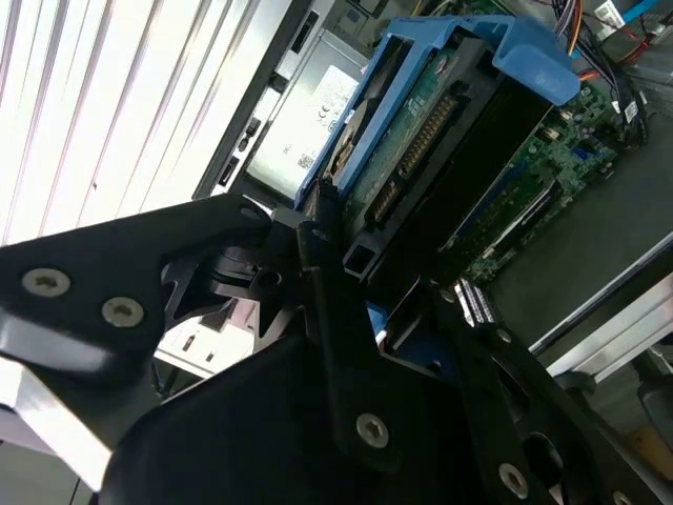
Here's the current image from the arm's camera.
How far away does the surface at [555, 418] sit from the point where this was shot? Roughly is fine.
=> 10 centimeters
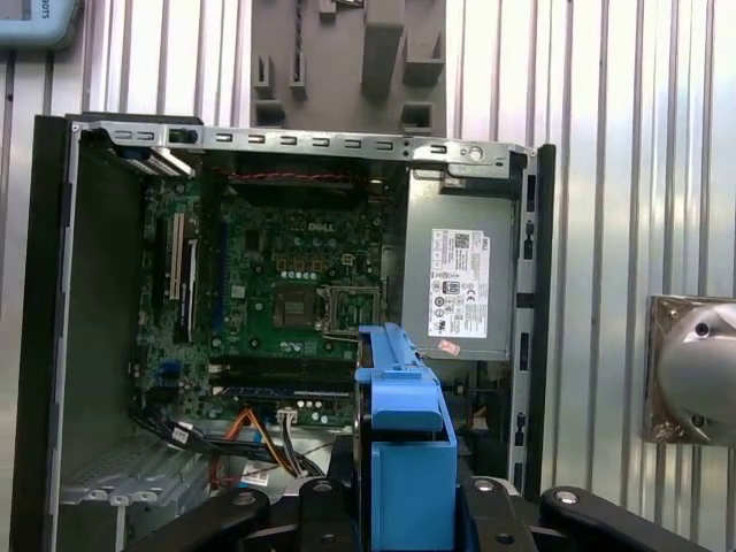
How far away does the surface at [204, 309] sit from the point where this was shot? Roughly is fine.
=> 41 centimeters
